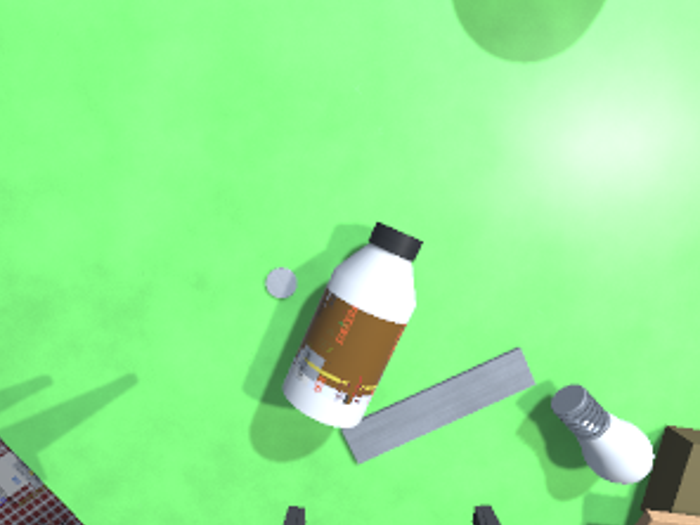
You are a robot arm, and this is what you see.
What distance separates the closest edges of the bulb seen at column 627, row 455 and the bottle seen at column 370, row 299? 11.8 centimetres
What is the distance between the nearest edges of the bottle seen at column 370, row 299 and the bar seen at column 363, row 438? 2.0 centimetres
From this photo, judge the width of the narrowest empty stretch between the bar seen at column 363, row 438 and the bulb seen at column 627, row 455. 1.3 centimetres
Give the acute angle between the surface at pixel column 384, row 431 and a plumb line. 90 degrees
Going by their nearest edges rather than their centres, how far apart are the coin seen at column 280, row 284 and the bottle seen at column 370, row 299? 2.2 centimetres
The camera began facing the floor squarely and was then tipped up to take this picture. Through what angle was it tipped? 10 degrees
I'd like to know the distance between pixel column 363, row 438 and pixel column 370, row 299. 12.1 centimetres
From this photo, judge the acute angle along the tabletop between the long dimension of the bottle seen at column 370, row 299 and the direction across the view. 66 degrees
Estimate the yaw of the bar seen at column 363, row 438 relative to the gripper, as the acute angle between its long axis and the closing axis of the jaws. 24 degrees
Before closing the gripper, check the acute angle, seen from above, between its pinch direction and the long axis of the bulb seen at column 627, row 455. 47 degrees
